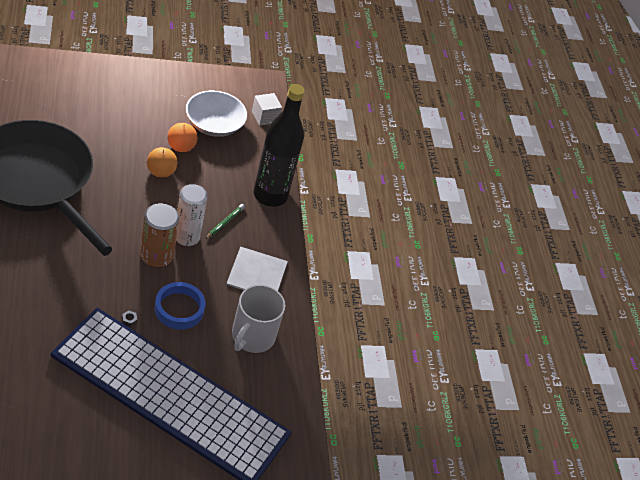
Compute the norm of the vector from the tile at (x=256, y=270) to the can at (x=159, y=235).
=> 22 cm.
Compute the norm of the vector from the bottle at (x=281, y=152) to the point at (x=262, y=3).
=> 214 cm.
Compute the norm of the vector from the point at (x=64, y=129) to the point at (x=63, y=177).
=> 11 cm.
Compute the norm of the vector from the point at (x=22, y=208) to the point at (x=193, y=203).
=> 35 cm.
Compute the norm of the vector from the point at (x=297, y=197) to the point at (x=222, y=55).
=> 172 cm.
